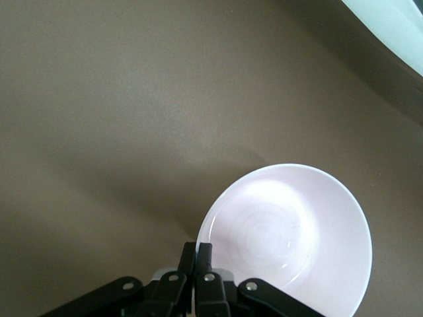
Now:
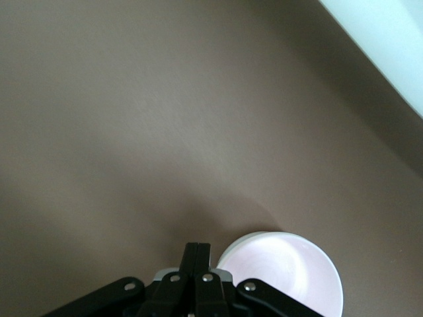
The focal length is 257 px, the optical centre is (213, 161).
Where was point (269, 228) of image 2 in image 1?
[265, 163]
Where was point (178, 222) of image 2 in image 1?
[181, 168]
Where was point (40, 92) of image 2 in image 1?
[25, 56]
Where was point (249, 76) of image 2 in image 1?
[229, 19]
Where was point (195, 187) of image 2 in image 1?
[192, 132]
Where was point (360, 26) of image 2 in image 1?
out of view
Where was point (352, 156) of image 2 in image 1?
[333, 87]
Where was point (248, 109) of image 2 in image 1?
[232, 53]
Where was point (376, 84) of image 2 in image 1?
[349, 16]
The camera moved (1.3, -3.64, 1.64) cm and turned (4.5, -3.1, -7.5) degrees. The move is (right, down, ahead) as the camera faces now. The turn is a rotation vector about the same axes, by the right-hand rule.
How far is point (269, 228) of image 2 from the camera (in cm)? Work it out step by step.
Match in image 1: (265, 163)
Lens distortion: small
Corrected for the turn = (265, 163) rotated by (-4.5, 3.1, 7.5) degrees = (278, 191)
Parallax in y = 191 - 228 = -37 px
Pixels from centre = 191 - 161 = 30 px
Depth = (focal length * move down - pixels from centre * move ahead) / parallax = (257 * (-3.64) - 30 * 1.64) / (-37) = (-935.48 - 49.2) / (-37) = -984.68 / (-37) = 26.6 cm
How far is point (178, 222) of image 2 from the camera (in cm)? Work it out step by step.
Match in image 1: (181, 168)
Lens distortion: small
Corrected for the turn = (181, 168) rotated by (-4.5, 3.1, 7.5) degrees = (193, 185)
Parallax in y = 185 - 222 = -37 px
Pixels from centre = 185 - 161 = 24 px
Depth = (focal length * move down - pixels from centre * move ahead) / parallax = (257 * (-3.64) - 24 * 1.64) / (-37) = (-935.48 - 39.36) / (-37) = -974.84 / (-37) = 26.3 cm
